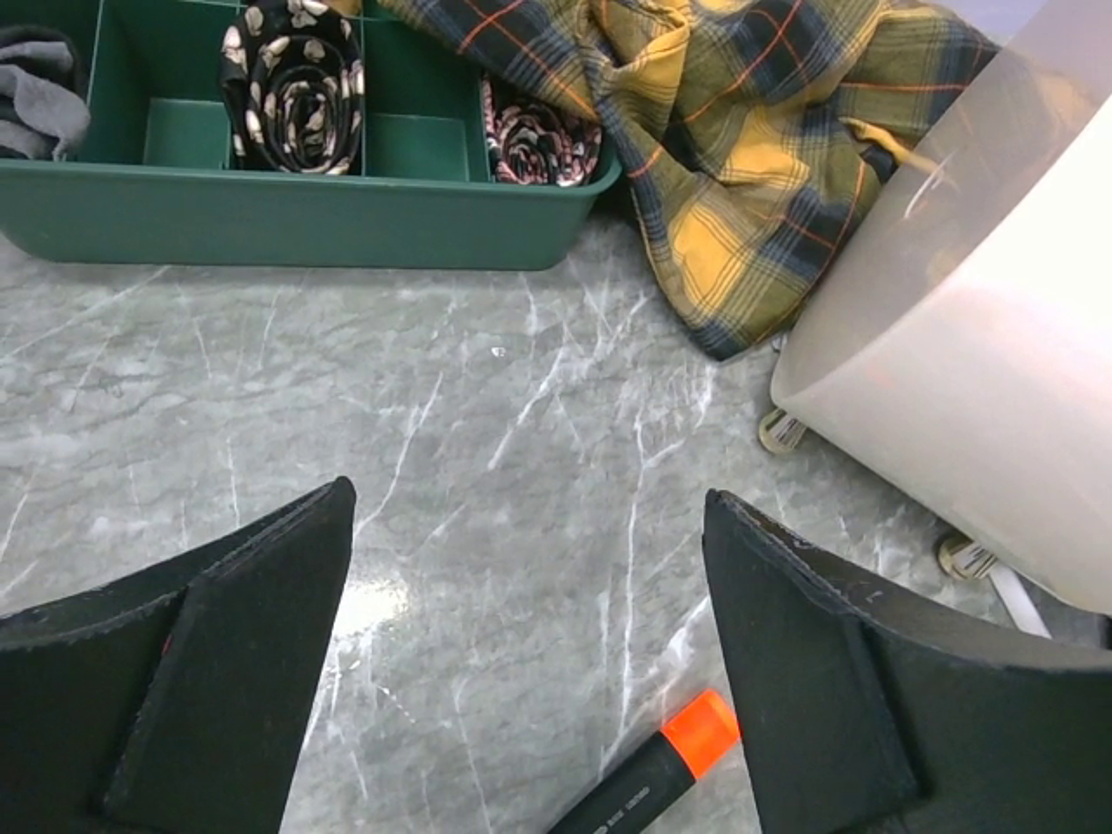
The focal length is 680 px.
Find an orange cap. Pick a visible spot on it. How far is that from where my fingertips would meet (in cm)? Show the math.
Where the fingertips would meet: pixel (526, 502), depth ≈ 14.9 cm
Orange cap: pixel (704, 730), depth ≈ 31.3 cm
Forward = object depth − fingertip depth = 31.3 − 14.9 = 16.4 cm
Right of the fingertips ≈ 7.6 cm
Down from the fingertips ≈ 12.5 cm
Total distance = √(forward² + right² + down²) = √(16.4² + 7.6² + 12.5²) = 22.0 cm
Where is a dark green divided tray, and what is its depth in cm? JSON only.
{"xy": [148, 195], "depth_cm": 28.9}
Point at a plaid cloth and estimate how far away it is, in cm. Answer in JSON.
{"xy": [758, 117], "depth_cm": 38.9}
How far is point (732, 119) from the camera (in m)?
0.37
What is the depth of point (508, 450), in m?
0.36
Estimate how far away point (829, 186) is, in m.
0.39
